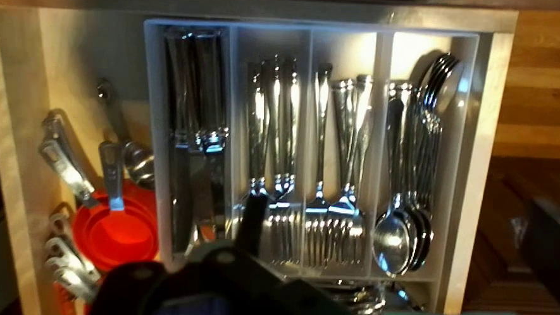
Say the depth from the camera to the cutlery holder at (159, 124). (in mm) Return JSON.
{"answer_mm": 449}
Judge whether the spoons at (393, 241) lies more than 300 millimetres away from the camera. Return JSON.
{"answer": true}
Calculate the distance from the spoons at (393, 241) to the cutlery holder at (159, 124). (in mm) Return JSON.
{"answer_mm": 261}
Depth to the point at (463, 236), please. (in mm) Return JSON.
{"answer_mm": 423}
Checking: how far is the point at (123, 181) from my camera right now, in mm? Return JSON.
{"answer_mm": 474}
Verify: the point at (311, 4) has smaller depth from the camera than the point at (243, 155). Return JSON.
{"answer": true}
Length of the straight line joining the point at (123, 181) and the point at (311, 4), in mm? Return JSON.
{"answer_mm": 252}
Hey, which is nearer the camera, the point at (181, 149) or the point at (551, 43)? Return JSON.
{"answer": "point at (181, 149)"}
